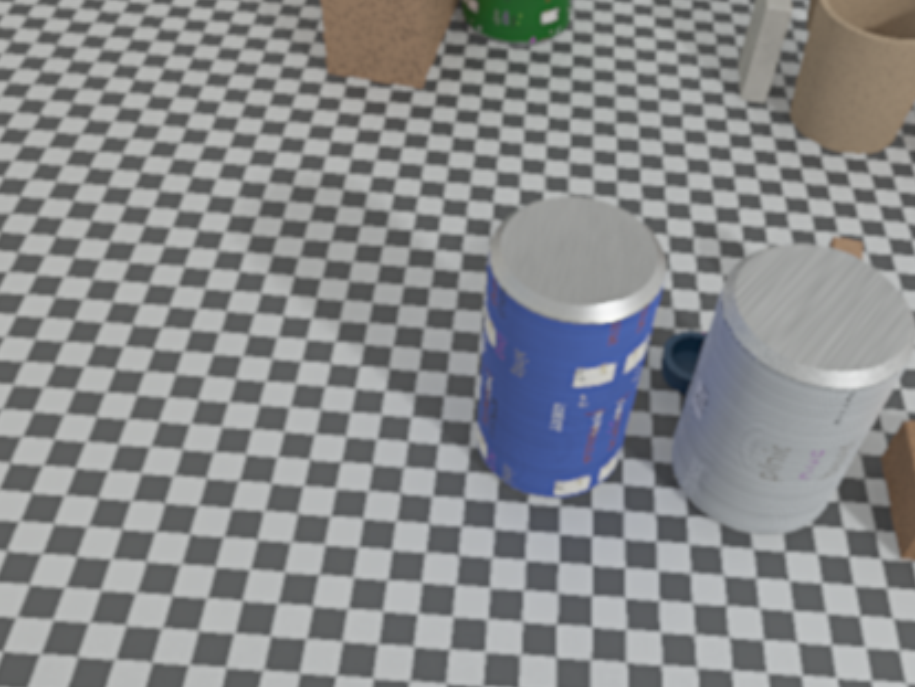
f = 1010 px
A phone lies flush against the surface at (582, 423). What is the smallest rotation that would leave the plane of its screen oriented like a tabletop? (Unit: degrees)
90
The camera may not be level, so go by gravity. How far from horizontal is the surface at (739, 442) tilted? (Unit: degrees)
90
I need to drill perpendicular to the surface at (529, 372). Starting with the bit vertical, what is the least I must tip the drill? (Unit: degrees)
90
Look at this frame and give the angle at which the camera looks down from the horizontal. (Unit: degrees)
49
